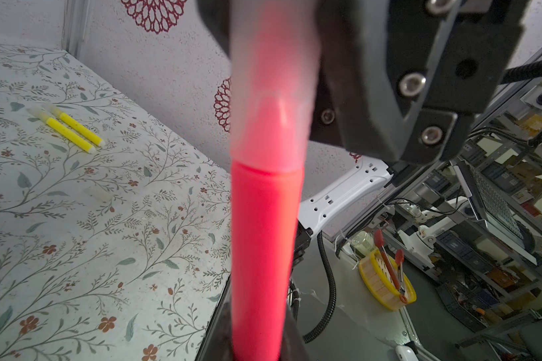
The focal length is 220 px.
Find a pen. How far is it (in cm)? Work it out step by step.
Location: (34, 111)
Endpoints: (31, 108), (95, 151)
Size in pixels = √((95 - 31)² + (151 - 108)²) = 77 px
Physical size ≈ 14.8 cm
Depth = focal length × physical size / size in pixels = 220 × 14.8 / 77 = 42.3 cm
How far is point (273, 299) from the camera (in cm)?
6.0
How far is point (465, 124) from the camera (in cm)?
8.9
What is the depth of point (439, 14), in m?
0.065
